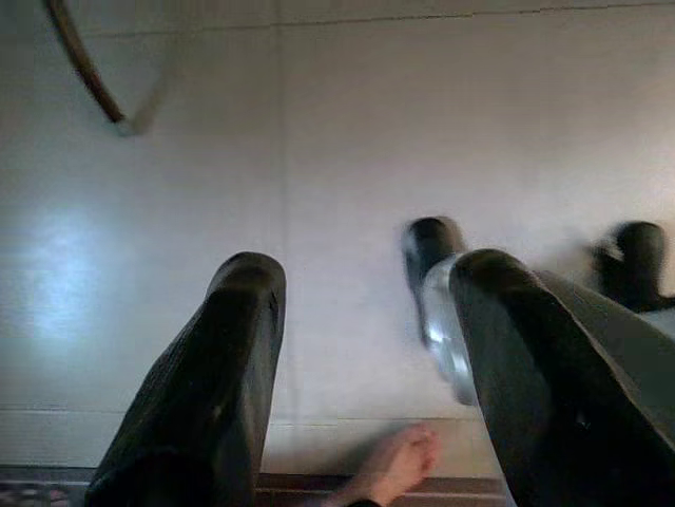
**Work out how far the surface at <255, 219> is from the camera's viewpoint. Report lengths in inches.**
24.3 inches

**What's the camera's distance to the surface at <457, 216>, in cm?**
59.1 centimetres

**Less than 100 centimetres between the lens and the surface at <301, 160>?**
Yes

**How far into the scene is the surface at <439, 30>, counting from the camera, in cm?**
56.3 centimetres

